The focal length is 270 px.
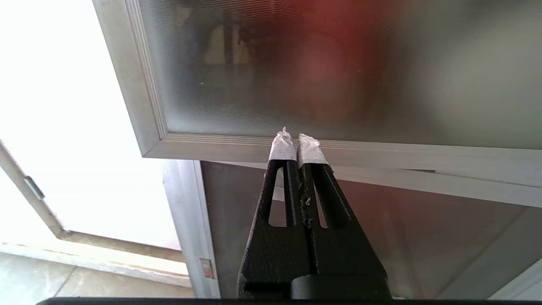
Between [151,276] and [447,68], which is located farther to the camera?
[151,276]

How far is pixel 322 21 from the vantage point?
0.262m

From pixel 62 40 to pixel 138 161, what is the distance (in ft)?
1.053

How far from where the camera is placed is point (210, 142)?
365mm

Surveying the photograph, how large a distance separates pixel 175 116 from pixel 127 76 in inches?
2.78

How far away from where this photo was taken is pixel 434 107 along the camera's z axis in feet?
0.983

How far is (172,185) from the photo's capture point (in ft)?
1.422

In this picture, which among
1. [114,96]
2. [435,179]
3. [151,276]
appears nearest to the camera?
[435,179]

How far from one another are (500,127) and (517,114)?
0.064 ft

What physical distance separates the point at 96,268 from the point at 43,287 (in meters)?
0.191

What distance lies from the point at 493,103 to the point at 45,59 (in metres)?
0.803

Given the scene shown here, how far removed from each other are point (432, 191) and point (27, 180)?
1.129 metres

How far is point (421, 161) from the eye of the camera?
1.050ft

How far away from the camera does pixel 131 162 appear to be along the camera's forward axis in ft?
2.457

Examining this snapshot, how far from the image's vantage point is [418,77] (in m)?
0.285

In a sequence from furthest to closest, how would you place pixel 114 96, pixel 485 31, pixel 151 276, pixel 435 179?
pixel 151 276 > pixel 114 96 > pixel 435 179 > pixel 485 31

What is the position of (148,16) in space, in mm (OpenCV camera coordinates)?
(-125, -138, 275)

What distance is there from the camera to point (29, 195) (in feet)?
2.965

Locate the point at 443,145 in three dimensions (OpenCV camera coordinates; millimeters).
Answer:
(203, -9, 322)

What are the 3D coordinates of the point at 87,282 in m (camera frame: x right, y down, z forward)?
(-0.744, 0.521, 1.091)

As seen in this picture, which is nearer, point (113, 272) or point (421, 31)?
point (421, 31)

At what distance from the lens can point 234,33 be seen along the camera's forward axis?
279 mm

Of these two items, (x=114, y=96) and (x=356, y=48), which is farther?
(x=114, y=96)
